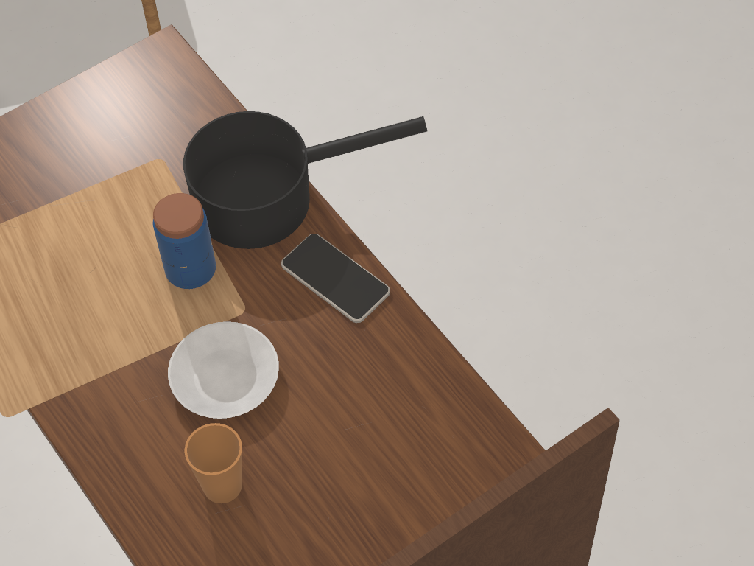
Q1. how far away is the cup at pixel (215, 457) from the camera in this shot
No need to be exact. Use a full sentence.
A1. The range from the camera to the cup at pixel (215, 457) is 2.0 meters.

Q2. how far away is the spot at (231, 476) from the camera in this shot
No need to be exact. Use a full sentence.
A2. The range from the camera to the spot at (231, 476) is 1.9 meters.

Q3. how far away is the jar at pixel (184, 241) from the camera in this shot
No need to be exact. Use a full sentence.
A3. The range from the camera to the jar at pixel (184, 241) is 2.1 meters.

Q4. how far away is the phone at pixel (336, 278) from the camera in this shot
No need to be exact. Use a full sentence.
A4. The range from the camera to the phone at pixel (336, 278) is 2.2 meters.

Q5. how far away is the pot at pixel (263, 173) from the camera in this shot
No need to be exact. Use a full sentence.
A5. The range from the camera to the pot at pixel (263, 173) is 2.3 meters.

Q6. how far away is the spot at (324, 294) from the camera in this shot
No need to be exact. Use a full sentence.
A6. The range from the camera to the spot at (324, 294) is 2.2 meters.

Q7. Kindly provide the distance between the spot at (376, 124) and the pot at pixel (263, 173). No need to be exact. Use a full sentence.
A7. Going straight from the spot at (376, 124) to the pot at pixel (263, 173) covers 1.2 meters.

